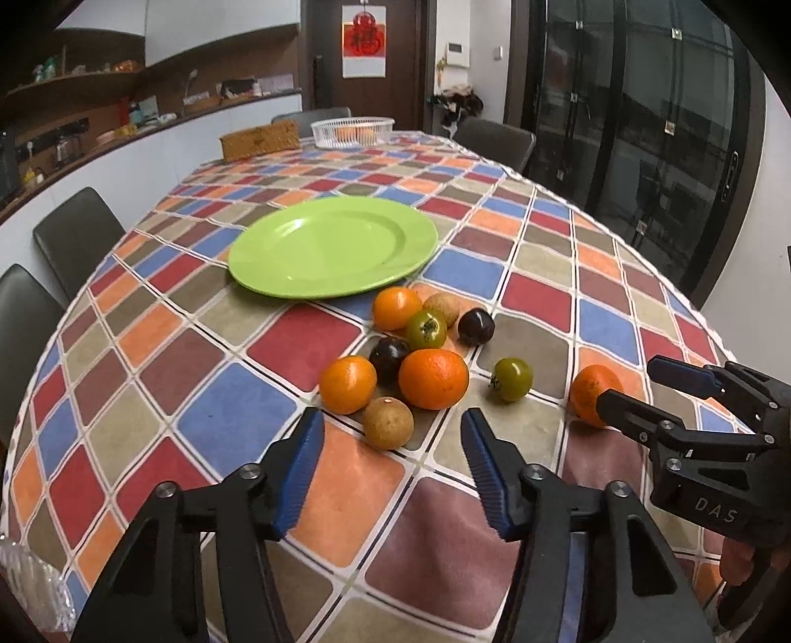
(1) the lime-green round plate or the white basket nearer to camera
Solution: The lime-green round plate.
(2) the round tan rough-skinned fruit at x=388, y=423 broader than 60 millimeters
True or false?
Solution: False.
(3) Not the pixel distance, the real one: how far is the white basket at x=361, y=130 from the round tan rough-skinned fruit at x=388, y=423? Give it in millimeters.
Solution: 829 millimeters.
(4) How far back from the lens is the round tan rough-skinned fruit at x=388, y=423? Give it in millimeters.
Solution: 151 millimeters.
